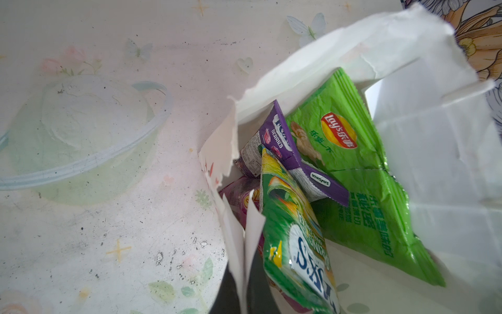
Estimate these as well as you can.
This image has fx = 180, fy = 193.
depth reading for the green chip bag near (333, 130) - 151 mm
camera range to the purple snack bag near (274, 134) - 152 mm
